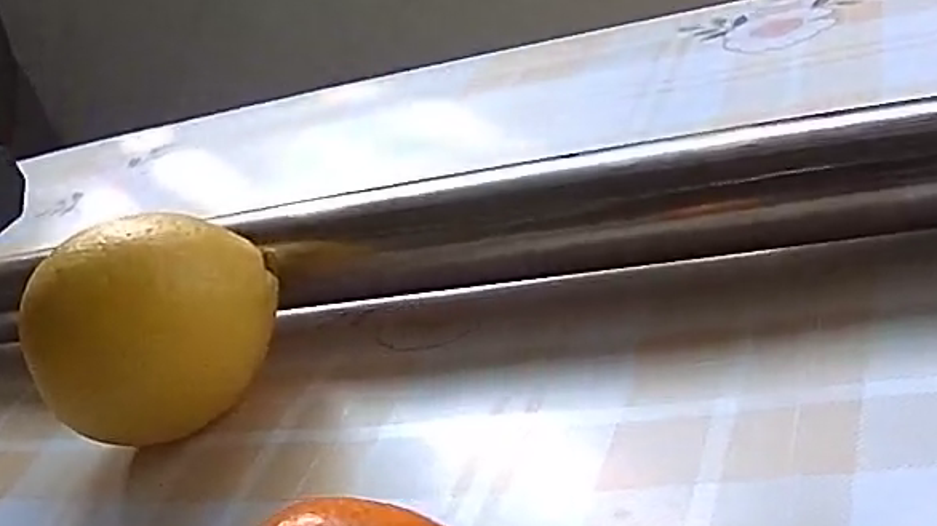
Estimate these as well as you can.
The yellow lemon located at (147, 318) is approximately 6 centimetres in width.
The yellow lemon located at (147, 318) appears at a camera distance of 27 centimetres.
